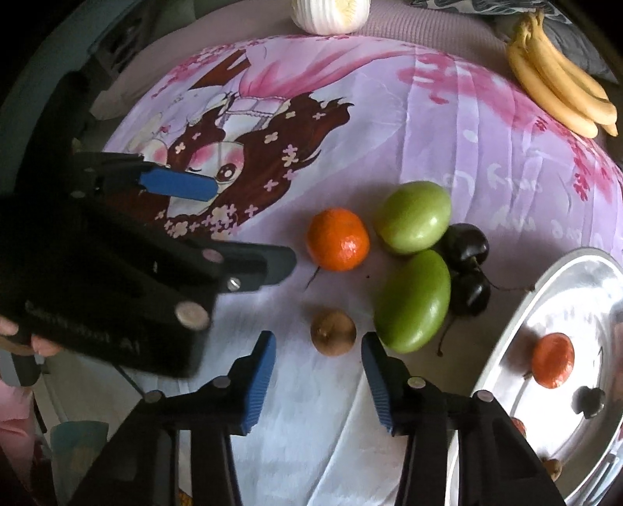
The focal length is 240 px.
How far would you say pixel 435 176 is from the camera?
140 millimetres

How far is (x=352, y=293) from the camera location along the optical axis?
0.141m

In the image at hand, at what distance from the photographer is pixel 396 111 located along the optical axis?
156mm

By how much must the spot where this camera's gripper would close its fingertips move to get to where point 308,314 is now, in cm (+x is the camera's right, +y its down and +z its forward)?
(-0.5, -1.1, 1.5)

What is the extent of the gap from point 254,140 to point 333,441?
0.239 m

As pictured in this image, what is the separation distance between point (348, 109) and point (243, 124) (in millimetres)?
99

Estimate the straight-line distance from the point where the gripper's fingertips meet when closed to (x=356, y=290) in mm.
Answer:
36

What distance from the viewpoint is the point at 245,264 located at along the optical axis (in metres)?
0.086

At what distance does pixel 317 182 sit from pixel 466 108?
15.7 centimetres

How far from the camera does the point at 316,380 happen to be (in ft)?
0.440

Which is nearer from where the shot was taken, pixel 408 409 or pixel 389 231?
pixel 408 409

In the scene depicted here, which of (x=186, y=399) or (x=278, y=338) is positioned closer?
(x=186, y=399)

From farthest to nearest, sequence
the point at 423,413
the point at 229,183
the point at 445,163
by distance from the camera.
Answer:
the point at 229,183 → the point at 445,163 → the point at 423,413

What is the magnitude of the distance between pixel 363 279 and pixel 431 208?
0.057 meters

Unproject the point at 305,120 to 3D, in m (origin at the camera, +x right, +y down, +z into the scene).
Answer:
(-0.008, -0.130, 0.175)

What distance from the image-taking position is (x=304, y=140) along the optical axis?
17.1 cm

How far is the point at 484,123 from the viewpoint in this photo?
13.8cm

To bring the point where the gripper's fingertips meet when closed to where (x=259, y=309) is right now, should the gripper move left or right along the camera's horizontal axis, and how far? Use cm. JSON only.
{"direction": "left", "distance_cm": 3.7}

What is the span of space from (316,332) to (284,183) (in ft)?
0.356

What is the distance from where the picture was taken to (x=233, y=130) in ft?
0.629

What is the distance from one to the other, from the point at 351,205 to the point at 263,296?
0.082 metres

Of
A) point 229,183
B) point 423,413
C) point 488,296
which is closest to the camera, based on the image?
point 423,413

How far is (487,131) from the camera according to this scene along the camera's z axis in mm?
136

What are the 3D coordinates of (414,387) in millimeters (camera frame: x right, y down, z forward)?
(35, 41, 72)

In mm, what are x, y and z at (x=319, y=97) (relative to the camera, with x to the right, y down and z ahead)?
(3, -161, 178)

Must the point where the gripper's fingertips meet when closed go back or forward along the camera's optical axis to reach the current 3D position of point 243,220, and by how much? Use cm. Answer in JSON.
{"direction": "forward", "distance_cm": 4.0}

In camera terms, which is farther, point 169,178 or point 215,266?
point 169,178
